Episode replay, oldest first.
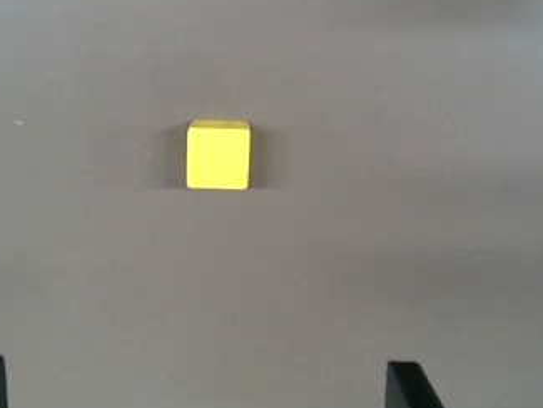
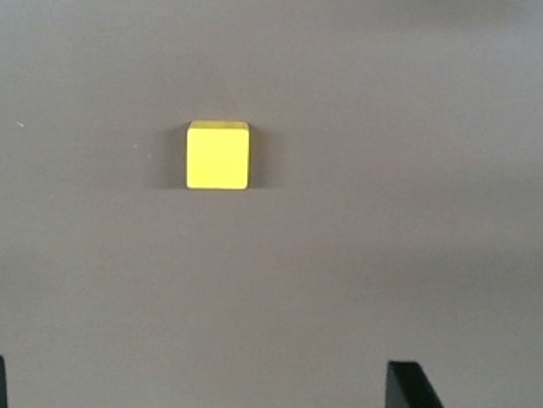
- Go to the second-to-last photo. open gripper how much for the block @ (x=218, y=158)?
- 5.4 cm
